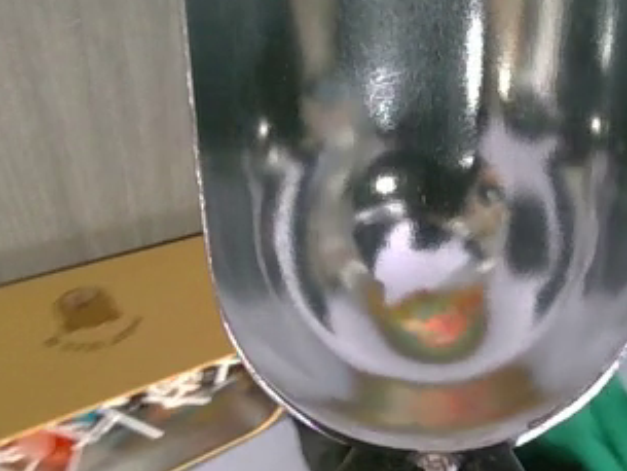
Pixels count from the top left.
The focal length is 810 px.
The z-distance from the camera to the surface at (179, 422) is 0.389 m.
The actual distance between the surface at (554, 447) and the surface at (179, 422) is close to 0.181 m.
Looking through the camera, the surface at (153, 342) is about 0.281 m away.
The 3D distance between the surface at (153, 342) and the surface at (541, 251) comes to 0.202 m.
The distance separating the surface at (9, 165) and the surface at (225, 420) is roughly 0.201 m.
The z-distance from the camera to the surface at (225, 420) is 0.399 m.
